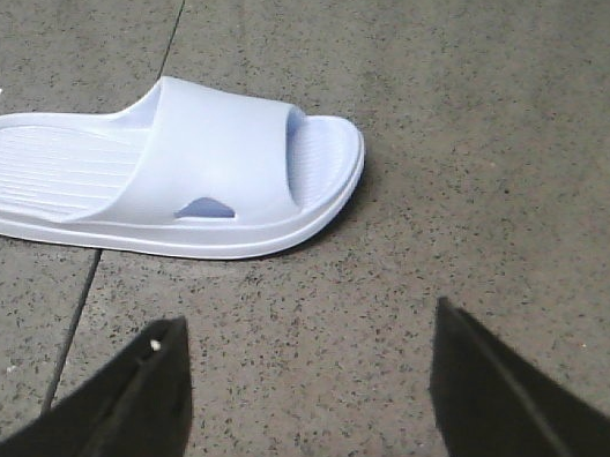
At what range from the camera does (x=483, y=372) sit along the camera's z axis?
0.089 meters

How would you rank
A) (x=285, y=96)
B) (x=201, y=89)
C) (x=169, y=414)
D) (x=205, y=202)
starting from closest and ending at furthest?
(x=169, y=414) → (x=205, y=202) → (x=201, y=89) → (x=285, y=96)

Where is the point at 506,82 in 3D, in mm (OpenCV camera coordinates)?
(152, -111, 429)

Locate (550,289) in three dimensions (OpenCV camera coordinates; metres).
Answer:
(0.131, 0.032, 0.308)

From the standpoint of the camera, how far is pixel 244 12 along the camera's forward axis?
0.486m

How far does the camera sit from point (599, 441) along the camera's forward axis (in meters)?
0.071

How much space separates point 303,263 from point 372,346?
0.060 metres

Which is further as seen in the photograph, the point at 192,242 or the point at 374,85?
the point at 374,85

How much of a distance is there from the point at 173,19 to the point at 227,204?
25.3cm

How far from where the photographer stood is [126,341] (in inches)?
11.07

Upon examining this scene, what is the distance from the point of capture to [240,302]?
29.7cm

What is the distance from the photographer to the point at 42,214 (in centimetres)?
30.2

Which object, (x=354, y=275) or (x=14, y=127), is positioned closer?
(x=354, y=275)

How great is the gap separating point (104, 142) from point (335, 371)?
0.190 meters

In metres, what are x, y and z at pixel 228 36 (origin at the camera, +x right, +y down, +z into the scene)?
(-0.063, -0.158, 0.461)

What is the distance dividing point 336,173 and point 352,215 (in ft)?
0.097

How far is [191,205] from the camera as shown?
0.295 metres

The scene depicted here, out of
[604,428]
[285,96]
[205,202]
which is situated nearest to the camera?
[604,428]

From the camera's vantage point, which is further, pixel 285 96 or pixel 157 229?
pixel 285 96

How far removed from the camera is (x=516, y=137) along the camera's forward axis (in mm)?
388

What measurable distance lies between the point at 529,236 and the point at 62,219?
0.850ft

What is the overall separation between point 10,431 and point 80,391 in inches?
7.90

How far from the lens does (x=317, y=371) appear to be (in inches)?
10.78
